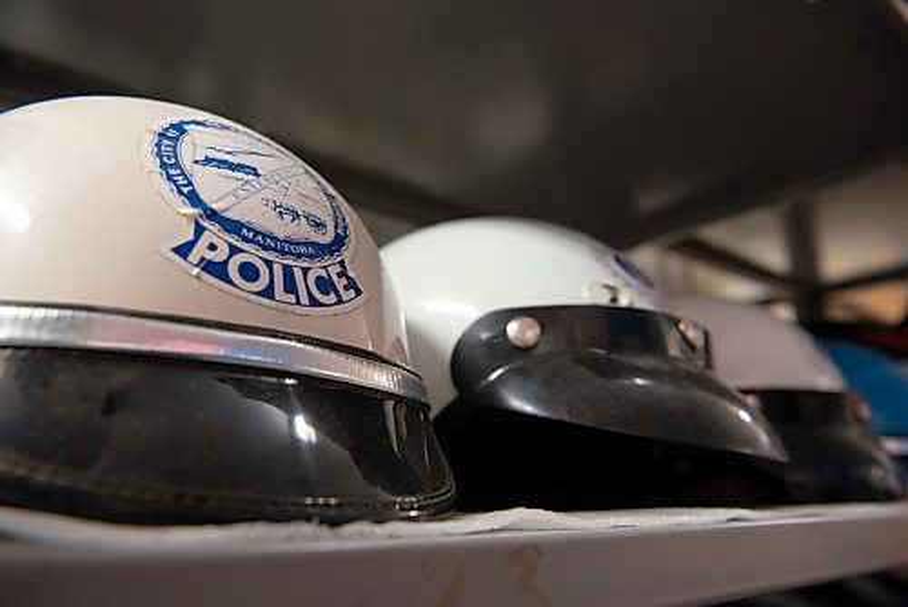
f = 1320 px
- pixel (x=649, y=486) z-depth: 85.3 cm
- lens-to-helmet visor near (x=609, y=378) distance: 75.6 cm
- measured depth of the white motorcycle helmet near (x=556, y=338): 78.6 cm
- far object pixel (x=240, y=464) vs the helmet shell near (x=498, y=280): The helmet shell near (x=498, y=280)
- distance the white motorcycle helmet near (x=556, y=338) to pixel (x=502, y=28): 20.5 cm
- sensor-to-pixel (x=502, y=28) distance: 83.8 cm
- pixel (x=240, y=464)–the helmet visor near (x=609, y=378) distance: 27.4 cm
- pixel (x=756, y=69) z distance from camera: 91.5 cm
